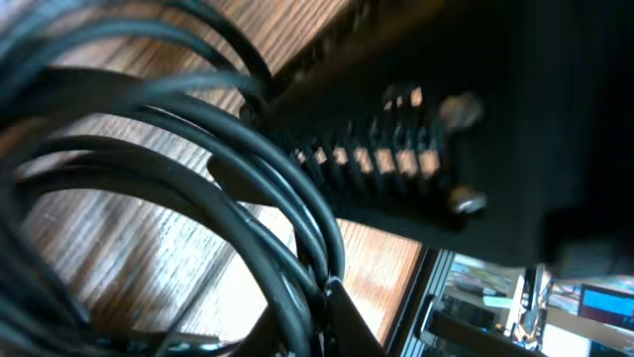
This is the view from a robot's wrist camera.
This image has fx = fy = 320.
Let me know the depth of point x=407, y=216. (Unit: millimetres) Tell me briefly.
77 mm.
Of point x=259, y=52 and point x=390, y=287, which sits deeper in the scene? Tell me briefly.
My answer is point x=390, y=287.
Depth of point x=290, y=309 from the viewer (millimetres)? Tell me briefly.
Somewhere near 71 mm.
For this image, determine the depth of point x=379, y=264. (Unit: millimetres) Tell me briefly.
Maybe 280 mm.
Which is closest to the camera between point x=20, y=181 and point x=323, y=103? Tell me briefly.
Point x=323, y=103.
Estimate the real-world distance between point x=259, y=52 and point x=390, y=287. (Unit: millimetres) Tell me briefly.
Best guess: 245 mm.
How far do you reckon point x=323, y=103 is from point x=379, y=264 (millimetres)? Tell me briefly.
Estimated: 240 mm.
